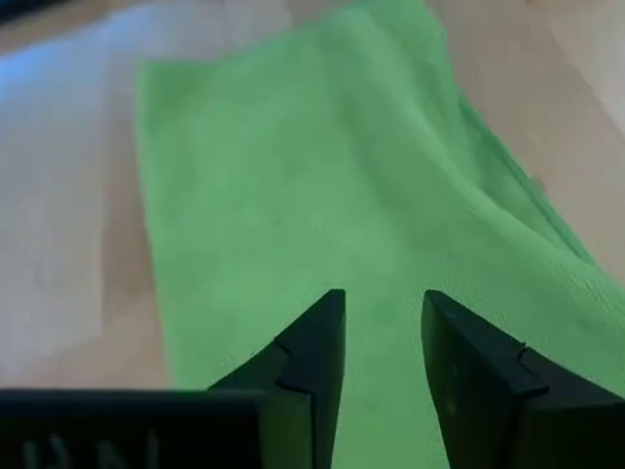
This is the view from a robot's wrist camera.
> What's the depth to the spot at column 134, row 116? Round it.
The distance between the lens and the spot at column 134, row 116 is 29 cm.
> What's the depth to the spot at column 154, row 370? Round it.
The distance between the lens and the spot at column 154, row 370 is 21 cm.
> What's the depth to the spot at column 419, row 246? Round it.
The distance between the lens and the spot at column 419, row 246 is 20 cm.
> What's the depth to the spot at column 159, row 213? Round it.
The distance between the lens and the spot at column 159, row 213 is 25 cm.
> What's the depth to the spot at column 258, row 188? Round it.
The distance between the lens and the spot at column 258, row 188 is 24 cm.
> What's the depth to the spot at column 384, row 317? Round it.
The distance between the lens and the spot at column 384, row 317 is 19 cm.
